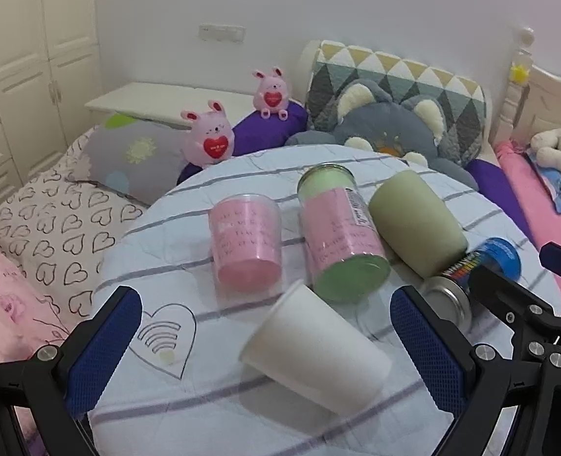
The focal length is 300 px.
- closer one (the white paper cup @ (314, 355), the pink-and-green tumbler @ (341, 241)): The white paper cup.
- depth at the pink cup @ (244, 248): 23 cm.
- the pale green cup @ (418, 223) camera depth: 27 cm.
- farther object (the black-and-blue can @ (502, 256) | the point at (257, 453)): The black-and-blue can @ (502, 256).
